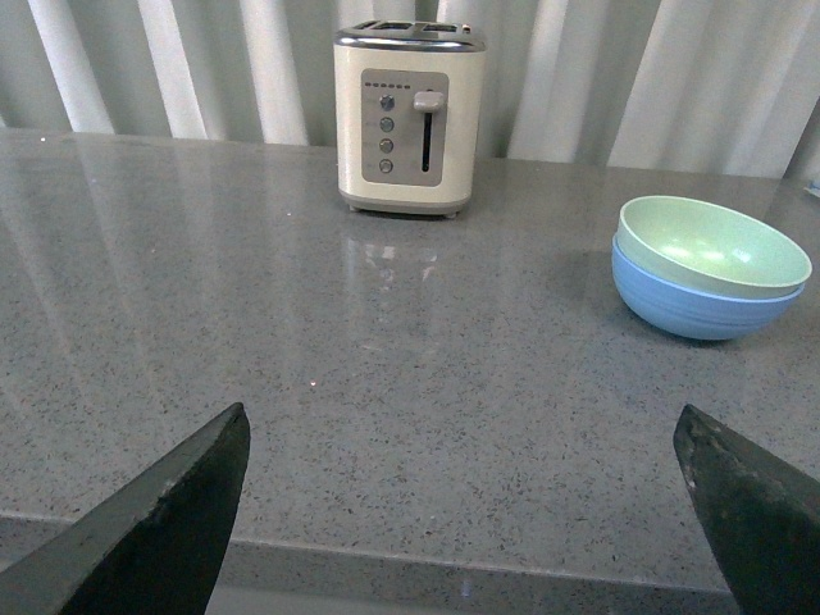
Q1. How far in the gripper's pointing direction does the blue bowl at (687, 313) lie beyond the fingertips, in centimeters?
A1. around 23.5 centimeters

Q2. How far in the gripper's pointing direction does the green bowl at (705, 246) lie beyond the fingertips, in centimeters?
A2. around 33.2 centimeters

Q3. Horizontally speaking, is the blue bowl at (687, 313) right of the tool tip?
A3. yep

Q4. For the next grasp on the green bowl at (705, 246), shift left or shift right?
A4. right

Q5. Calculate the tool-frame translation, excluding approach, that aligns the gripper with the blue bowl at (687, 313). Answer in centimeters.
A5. 18.9 centimeters right and 11.0 centimeters down

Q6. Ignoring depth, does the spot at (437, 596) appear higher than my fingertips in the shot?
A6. nope

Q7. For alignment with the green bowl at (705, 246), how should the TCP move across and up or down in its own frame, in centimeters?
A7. 24.7 centimeters right and 9.9 centimeters down

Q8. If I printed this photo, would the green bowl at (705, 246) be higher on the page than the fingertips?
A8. yep

